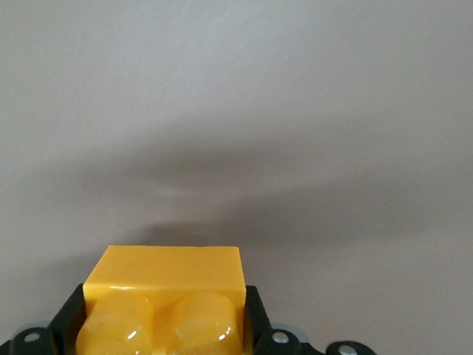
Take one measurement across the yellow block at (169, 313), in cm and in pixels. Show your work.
Real size ≈ 5.7 cm
Edge pixels: (88, 312), (242, 314)
Size in the image = √((242 − 88)² + (314 − 312)²) = 154 px
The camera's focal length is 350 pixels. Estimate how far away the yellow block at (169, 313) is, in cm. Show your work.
Depth = focal length × real size / size in the image = 350 × 5.7 / 154 = 13.0 cm
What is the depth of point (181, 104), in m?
0.210
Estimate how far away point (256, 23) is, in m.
0.201
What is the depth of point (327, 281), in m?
0.229
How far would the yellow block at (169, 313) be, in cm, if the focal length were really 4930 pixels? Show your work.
Depth = focal length × real size / size in the image = 4930 × 5.7 / 154 = 182.5 cm
